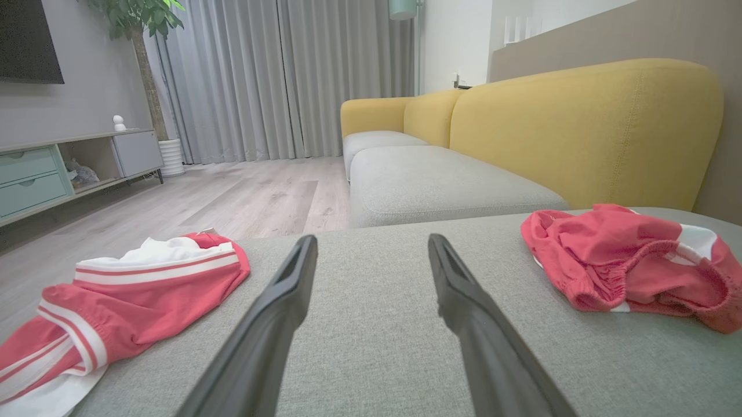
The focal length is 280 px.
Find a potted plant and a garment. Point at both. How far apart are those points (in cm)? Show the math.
Potted plant: at (135, 16), depth ≈ 236.3 cm
Garment: at (627, 261), depth ≈ 25.1 cm
Gap in the image plane ≈ 296.8 cm
Depth gap = 236.3 - 25.1 = 211.2 cm
Distance = sqrt(gap in the image plane^2 + depth gap^2) = sqrt(296.8^2 + 211.2^2) = 364.3 cm
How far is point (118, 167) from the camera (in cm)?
206.4
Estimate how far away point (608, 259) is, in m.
0.262
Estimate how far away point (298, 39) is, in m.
3.206
